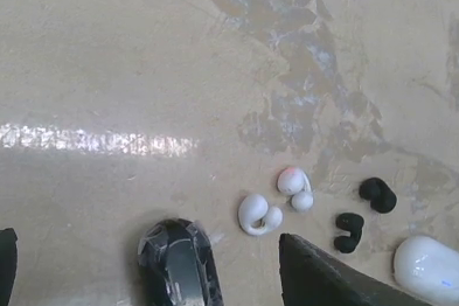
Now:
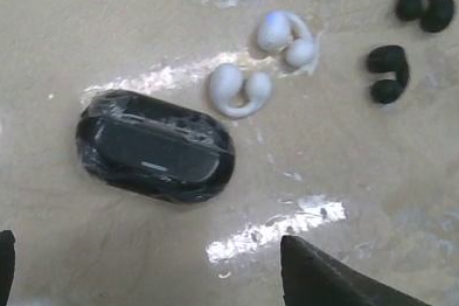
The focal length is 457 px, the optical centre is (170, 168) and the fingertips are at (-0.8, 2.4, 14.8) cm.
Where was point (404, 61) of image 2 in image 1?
[362, 227]
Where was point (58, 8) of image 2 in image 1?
[153, 112]
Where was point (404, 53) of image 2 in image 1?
[363, 222]
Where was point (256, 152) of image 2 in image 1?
[255, 264]
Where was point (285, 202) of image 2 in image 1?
out of view
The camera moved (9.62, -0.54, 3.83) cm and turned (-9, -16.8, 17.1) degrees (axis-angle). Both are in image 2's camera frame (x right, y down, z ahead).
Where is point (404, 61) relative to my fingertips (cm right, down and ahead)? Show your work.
Same point in image 1: (362, 227)
Lens distortion: small
Without the rotation = (362, 227) rotated by (9, 16.8, -17.1) degrees = (547, 66)
Shift in x = 547 - 404 = 143 px
Pixels from centre = 547 - 170 = 377 px
Depth = (focal length * move right - pixels from centre * move ahead) / shift = (457 * 9.62 - 377 * 3.83) / 143 = (4396.34 - 1443.91) / 143 = 2952.43 / 143 = 20.6 cm
Right of the camera = (x - centre x) * depth / focal length = (404 - 170) * 20.6 / 457 = 10.5 cm
Down from the camera = (y - centre y) * depth / focal length = (61 - 168) * 20.6 / 457 = -4.8 cm
From the fingertips = (right, down, depth) - fingertips = (10.5, -4.8, 20.6) - (-0.8, 2.4, 14.8) = (11.3, -7.2, 5.8) cm
Between the fingers? no
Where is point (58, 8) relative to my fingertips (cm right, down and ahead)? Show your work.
Same point in image 1: (153, 112)
Lens distortion: small
Without the rotation = (153, 112) rotated by (9, 16.8, -17.1) degrees = (261, 22)
Shift in x = 261 - 58 = 203 px
Pixels from centre = 261 - 170 = 91 px
Depth = (focal length * move right - pixels from centre * move ahead) / shift = (457 * 9.62 - 91 * 3.83) / 203 = (4396.34 - 348.53) / 203 = 4047.81 / 203 = 19.9 cm
Right of the camera = (x - centre x) * depth / focal length = (58 - 170) * 19.9 / 457 = -4.9 cm
Down from the camera = (y - centre y) * depth / focal length = (8 - 168) * 19.9 / 457 = -7.0 cm
From the fingertips = (right, down, depth) - fingertips = (-4.9, -7.0, 19.9) - (-0.8, 2.4, 14.8) = (-4.1, -9.4, 5.1) cm
Between the fingers? no
